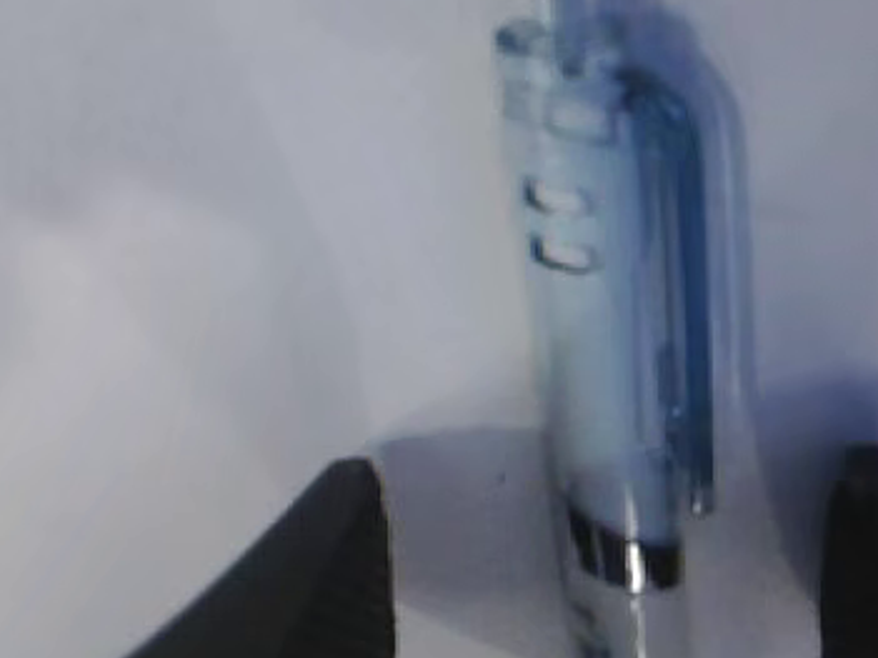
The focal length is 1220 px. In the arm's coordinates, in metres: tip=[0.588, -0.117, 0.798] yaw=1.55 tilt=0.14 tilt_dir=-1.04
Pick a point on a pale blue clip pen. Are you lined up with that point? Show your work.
Pale blue clip pen: at (619, 434)
Where the gripper would land: (598, 491)
Gap right in the image ≈ 0.003 m
Gap up in the image ≈ 0.014 m
Image right, in the arm's axes = (cos(yaw), sin(yaw)) = (cos(1.55), sin(1.55)) = (0.021, 1.000)
Image up, in the arm's axes = (-sin(yaw), cos(yaw)) = (-1.000, 0.021)
Move = gap right · image right + gap up · image up = 0.003 · (0.021, 1.000) + 0.014 · (-1.000, 0.021) = (-0.014, 0.003) m
Target = tip + move = (0.588, -0.117) + (-0.014, 0.003) = (0.574, -0.114) m
Length of the move = √((-0.014)² + 0.003²) = 0.014 m
Lined up (within 0.02 m)? 0.014 < 0.02, so yes
